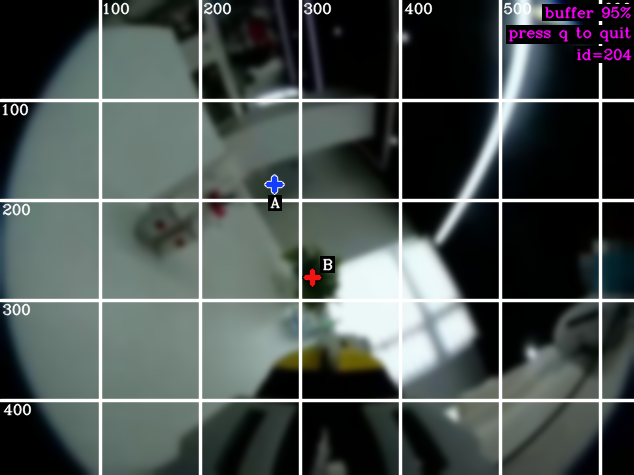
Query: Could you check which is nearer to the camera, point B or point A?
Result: Point B
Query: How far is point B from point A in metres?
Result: 2.56 m
